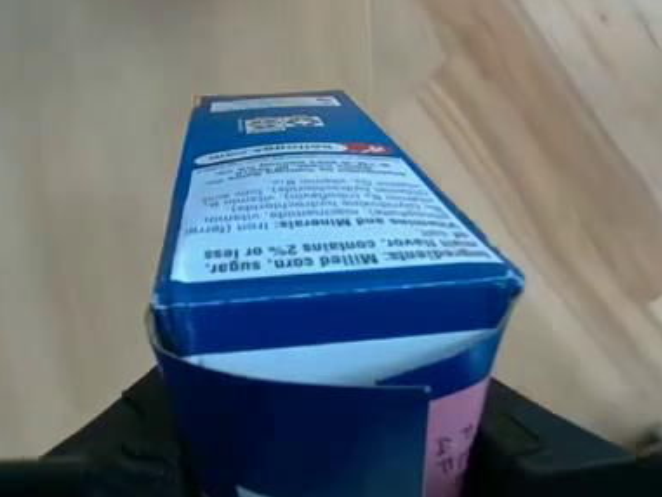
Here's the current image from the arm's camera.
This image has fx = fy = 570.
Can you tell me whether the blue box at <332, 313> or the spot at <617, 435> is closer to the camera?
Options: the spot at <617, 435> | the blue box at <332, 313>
the blue box at <332, 313>
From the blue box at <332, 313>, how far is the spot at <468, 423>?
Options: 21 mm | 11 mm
21 mm
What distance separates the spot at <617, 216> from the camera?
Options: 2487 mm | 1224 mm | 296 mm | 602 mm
296 mm
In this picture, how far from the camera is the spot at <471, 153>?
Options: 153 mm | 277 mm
277 mm
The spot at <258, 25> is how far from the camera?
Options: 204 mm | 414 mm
204 mm
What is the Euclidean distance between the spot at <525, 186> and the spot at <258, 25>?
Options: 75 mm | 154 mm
154 mm
